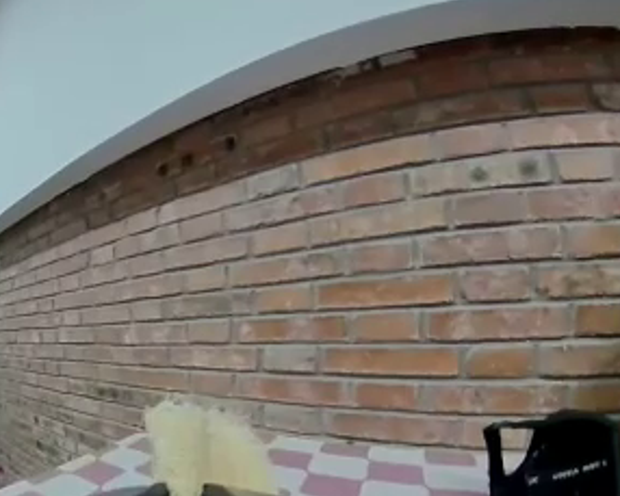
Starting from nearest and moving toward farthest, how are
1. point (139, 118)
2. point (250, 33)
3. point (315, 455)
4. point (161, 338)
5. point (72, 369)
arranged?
point (315, 455) → point (250, 33) → point (139, 118) → point (161, 338) → point (72, 369)

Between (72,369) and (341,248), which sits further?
(72,369)

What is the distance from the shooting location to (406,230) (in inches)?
23.63

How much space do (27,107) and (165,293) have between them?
2.878ft

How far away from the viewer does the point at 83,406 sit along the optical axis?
2.588 feet

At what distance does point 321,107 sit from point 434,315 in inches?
17.30

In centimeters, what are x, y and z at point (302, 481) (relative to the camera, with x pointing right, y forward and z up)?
(1.1, 41.8, -34.2)

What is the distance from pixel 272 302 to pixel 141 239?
0.406m

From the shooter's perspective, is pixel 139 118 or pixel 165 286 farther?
pixel 165 286

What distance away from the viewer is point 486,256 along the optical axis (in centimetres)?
55.8

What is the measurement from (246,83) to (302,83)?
0.421 feet

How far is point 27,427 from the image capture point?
0.897 metres

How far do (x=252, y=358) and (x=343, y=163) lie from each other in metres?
0.424

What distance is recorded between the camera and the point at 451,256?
57.3 centimetres

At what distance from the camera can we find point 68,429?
805 mm

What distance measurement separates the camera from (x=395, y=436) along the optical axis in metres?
0.547

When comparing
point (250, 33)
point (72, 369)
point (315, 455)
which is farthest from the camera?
point (72, 369)

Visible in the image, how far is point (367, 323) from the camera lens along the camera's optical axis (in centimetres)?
59.5

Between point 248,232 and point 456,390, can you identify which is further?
point 248,232

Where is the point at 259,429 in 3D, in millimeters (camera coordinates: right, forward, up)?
(-88, 616, -380)

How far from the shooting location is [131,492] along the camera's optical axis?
72 millimetres

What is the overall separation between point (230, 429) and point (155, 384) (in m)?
0.740

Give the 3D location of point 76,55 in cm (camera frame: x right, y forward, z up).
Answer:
(-61.2, 76.4, 61.7)
